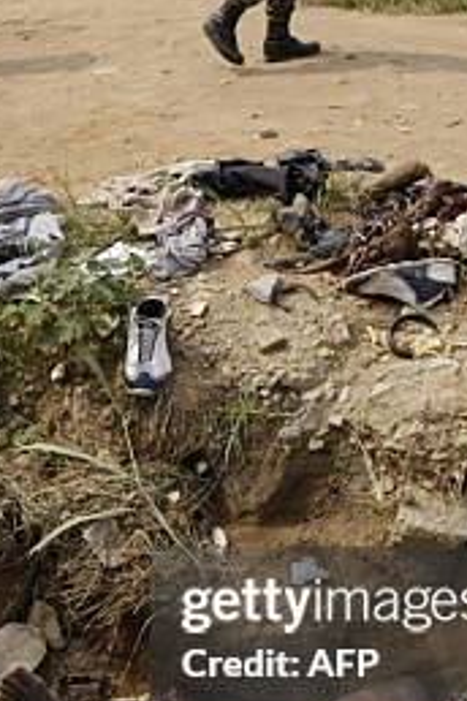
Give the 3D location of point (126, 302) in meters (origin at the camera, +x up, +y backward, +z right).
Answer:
(0.13, -2.87, -0.28)

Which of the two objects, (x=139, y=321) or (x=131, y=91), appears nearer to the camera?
(x=139, y=321)

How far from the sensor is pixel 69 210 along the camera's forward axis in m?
3.38

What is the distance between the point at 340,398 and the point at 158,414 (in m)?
0.46

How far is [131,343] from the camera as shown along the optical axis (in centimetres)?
274

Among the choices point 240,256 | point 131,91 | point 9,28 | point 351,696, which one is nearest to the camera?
point 351,696

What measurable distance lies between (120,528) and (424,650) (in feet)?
2.57

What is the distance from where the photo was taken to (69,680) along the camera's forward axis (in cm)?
262

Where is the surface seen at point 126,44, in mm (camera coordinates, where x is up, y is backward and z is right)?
(1766, -6283, -617)

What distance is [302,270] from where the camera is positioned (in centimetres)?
305

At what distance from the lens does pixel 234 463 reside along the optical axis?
8.84ft

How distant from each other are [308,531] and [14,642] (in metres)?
0.75

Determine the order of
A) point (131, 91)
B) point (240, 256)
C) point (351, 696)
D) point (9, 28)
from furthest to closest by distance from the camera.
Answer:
point (9, 28)
point (131, 91)
point (240, 256)
point (351, 696)

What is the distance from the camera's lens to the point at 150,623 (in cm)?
262

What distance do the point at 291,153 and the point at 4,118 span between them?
1.73 m

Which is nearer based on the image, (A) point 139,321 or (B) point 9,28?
(A) point 139,321

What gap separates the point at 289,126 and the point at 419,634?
2.33 m

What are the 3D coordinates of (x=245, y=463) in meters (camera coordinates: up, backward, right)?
(-0.28, -2.69, 0.03)

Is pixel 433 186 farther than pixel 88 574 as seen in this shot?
Yes

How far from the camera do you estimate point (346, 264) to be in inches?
120

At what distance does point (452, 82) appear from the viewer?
4.78 metres

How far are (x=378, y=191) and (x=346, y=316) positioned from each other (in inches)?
24.7

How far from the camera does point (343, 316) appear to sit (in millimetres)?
2879
